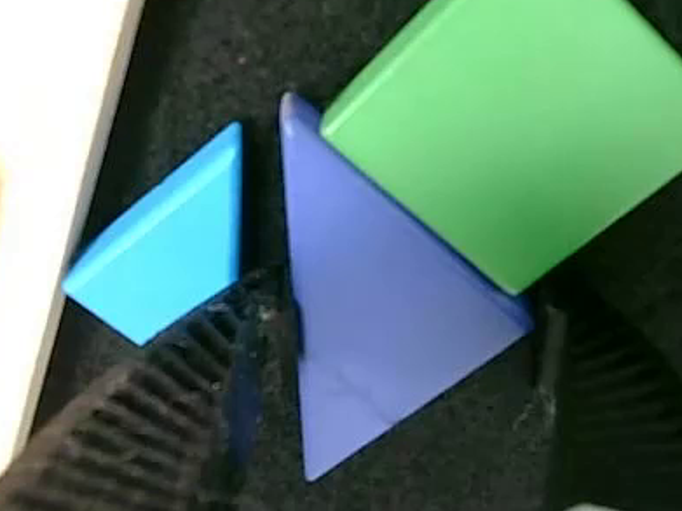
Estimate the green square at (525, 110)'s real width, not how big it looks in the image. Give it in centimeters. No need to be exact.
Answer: 3 cm
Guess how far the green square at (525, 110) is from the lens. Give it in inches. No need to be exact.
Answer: 4 in
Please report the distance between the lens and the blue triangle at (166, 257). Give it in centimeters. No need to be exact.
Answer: 11 cm
